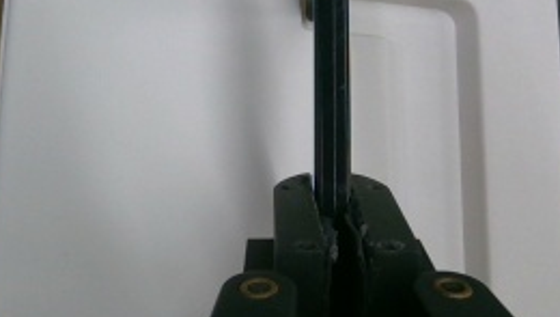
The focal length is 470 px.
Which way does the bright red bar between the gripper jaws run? The bar between the jaws is black or very dark, not red, and it runs up toward the top of the image.
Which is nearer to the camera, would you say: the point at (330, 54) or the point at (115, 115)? Going with the point at (330, 54).
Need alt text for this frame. A black gripper with a long dark bar between its jaws, seen against a pale surface with a rounded, recessed outline.
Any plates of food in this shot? No, there's no food or plate in view.
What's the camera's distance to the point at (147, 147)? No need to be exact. It's 15 centimetres away.
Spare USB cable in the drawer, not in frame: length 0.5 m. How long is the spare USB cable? The spare USB cable is 0.5 m long.
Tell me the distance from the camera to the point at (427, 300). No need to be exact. I'd say 7 centimetres.
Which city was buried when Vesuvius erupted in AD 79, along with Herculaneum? Pompeii was buried in that eruption along with Herculaneum.
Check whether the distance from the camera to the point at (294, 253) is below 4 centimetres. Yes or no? no
